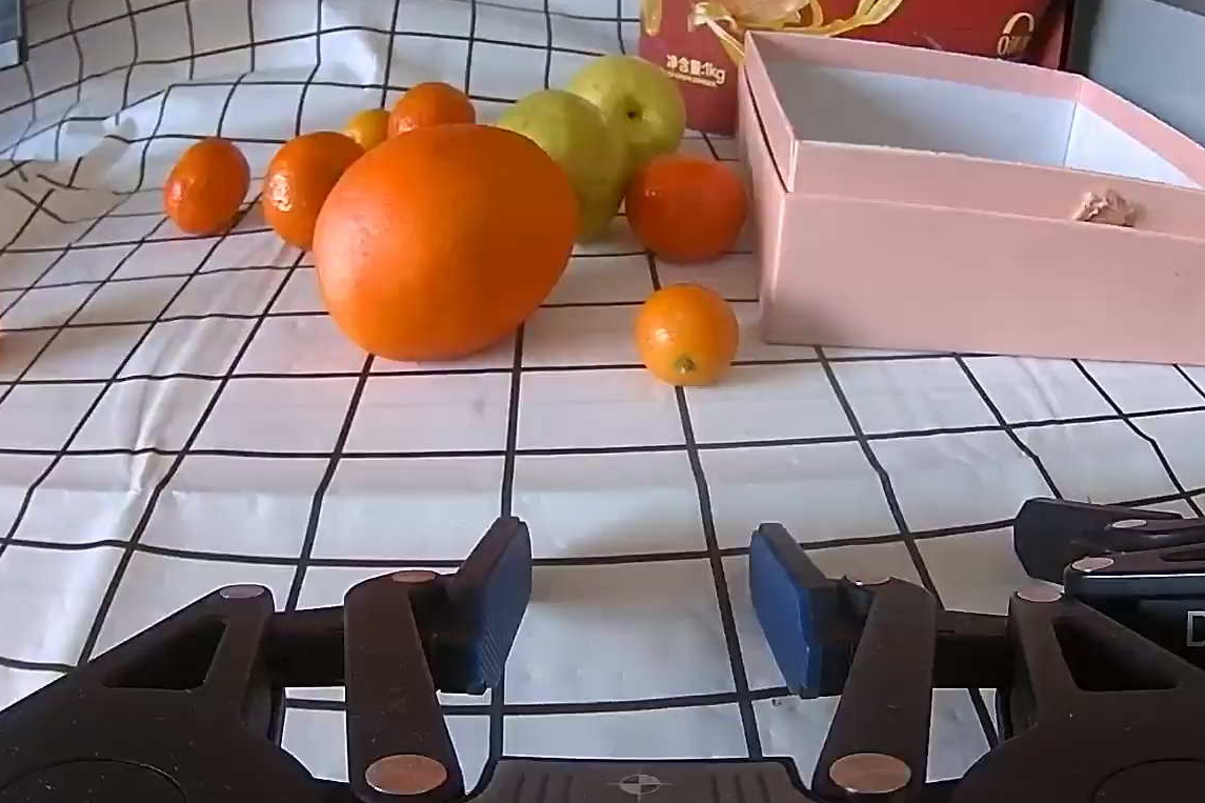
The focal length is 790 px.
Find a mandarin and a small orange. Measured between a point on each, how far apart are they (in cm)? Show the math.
Mandarin: at (444, 238), depth ≈ 20.3 cm
Small orange: at (684, 328), depth ≈ 21.8 cm
Offset in the image plane ≈ 6.8 cm
Depth offset = 21.8 - 20.3 = 1.5 cm
Straight-line distance = sqrt(offset in the image plane^2 + depth offset^2) = sqrt(6.8^2 + 1.5^2) = 7.0 cm
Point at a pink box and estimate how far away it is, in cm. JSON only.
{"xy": [918, 185], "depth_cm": 21.9}
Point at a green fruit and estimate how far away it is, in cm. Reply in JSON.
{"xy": [556, 119], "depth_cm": 28.0}
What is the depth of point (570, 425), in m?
0.213
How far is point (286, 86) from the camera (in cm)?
40.4
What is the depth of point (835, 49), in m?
0.378
